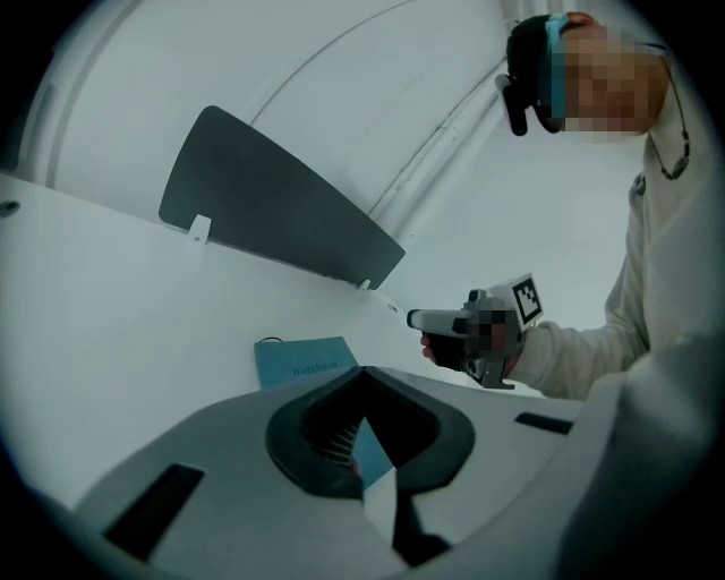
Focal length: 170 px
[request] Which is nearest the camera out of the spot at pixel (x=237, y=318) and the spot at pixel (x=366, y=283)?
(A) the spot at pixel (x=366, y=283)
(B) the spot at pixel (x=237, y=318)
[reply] B
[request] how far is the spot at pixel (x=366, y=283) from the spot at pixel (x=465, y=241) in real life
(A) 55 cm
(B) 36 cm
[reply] A
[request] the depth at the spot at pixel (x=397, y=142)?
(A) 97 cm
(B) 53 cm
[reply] B
